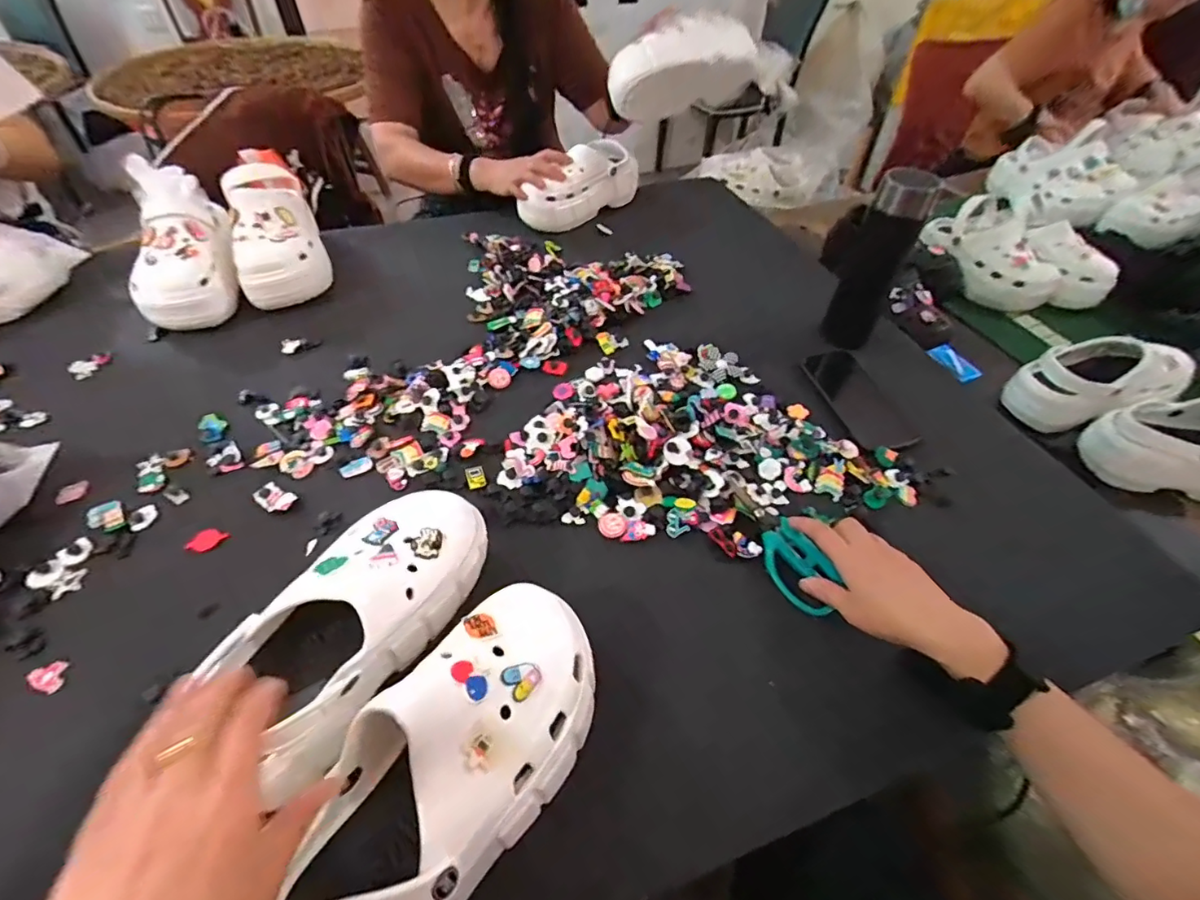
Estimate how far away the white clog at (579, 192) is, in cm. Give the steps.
Edge pixels: (517, 214), (636, 159)
Physical size parallel to the image plane ≈ 22.9 cm
Size in pixels = √((636 − 517)² + (214 − 159)²) = 131 px
Focal length ≈ 520 px
Distance = focal length × physical size / size in pixels = 520 × 22.9 / 131 = 90.9 cm
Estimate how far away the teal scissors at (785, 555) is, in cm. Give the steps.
Edge pixels: (733, 495), (833, 610)
Physical size parallel to the image plane ≈ 14.3 cm
Size in pixels = √((833 − 733)² + (610 − 495)²) = 152 px
Distance = focal length × physical size / size in pixels = 520 × 14.3 / 152 = 48.9 cm
